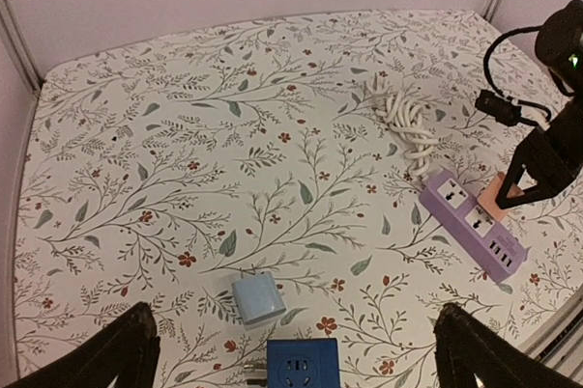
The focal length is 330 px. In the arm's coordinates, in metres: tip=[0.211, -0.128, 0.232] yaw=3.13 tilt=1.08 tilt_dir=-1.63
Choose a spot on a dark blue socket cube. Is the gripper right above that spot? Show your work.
Dark blue socket cube: at (303, 368)
Spot straight below the gripper: (276, 355)
Offset right in the picture ≈ 0.022 m
Offset up in the picture ≈ -0.011 m
Picture right, in the arm's axes = (cos(yaw), sin(yaw)) = (cos(3.13), sin(3.13)) = (-1.000, 0.012)
Picture up, in the arm's axes = (-sin(yaw), cos(yaw)) = (-0.012, -1.000)
Move = offset right × picture right + offset up × picture up = 0.022 × (-1.000, 0.012) + (-0.011) × (-0.012, -1.000) = (-0.022, 0.011) m
New position = tip + move = (0.211, -0.128) + (-0.022, 0.011) = (0.189, -0.117) m
Length of the move = √((-0.022)² + 0.011²) = 0.025 m
Lined up (within 0.02 m)? 0.025 ≥ 0.02, so no
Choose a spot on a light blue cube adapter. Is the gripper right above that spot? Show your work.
Light blue cube adapter: at (256, 297)
Spot straight below the gripper: (276, 355)
Offset right in the picture ≈ -0.019 m
Offset up in the picture ≈ 0.057 m
Picture right, in the arm's axes = (cos(yaw), sin(yaw)) = (cos(3.13), sin(3.13)) = (-1.000, 0.012)
Picture up, in the arm's axes = (-sin(yaw), cos(yaw)) = (-0.012, -1.000)
Move = offset right × picture right + offset up × picture up = -0.019 × (-1.000, 0.012) + 0.057 × (-0.012, -1.000) = (0.018, -0.057) m
New position = tip + move = (0.211, -0.128) + (0.018, -0.057) = (0.229, -0.185) m
Length of the move = √(0.018² + (-0.057)²) = 0.060 m
Lined up (within 0.02 m)? 0.060 ≥ 0.02, so no
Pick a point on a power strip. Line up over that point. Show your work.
Power strip: at (472, 221)
Spot straight below the gripper: (276, 355)
Offset right in the picture ≈ 0.230 m
Offset up in the picture ≈ 0.141 m
Picture right, in the arm's axes = (cos(yaw), sin(yaw)) = (cos(3.13), sin(3.13)) = (-1.000, 0.012)
Picture up, in the arm's axes = (-sin(yaw), cos(yaw)) = (-0.012, -1.000)
Move = offset right × picture right + offset up × picture up = 0.230 × (-1.000, 0.012) + 0.141 × (-0.012, -1.000) = (-0.232, -0.138) m
New position = tip + move = (0.211, -0.128) + (-0.232, -0.138) = (-0.021, -0.266) m
Length of the move = √((-0.232)² + (-0.138)²) = 0.270 m
Lined up before moving (within 0.02 m)? 0.270 ≥ 0.02, so no
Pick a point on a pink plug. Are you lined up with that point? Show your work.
Pink plug: at (491, 193)
Spot straight below the gripper: (276, 355)
Offset right in the picture ≈ 0.244 m
Offset up in the picture ≈ 0.159 m
Picture right, in the arm's axes = (cos(yaw), sin(yaw)) = (cos(3.13), sin(3.13)) = (-1.000, 0.012)
Picture up, in the arm's axes = (-sin(yaw), cos(yaw)) = (-0.012, -1.000)
Move = offset right × picture right + offset up × picture up = 0.244 × (-1.000, 0.012) + 0.159 × (-0.012, -1.000) = (-0.246, -0.156) m
New position = tip + move = (0.211, -0.128) + (-0.246, -0.156) = (-0.035, -0.284) m
Length of the move = √((-0.246)² + (-0.156)²) = 0.291 m
Lined up (within 0.02 m)? 0.291 ≥ 0.02, so no
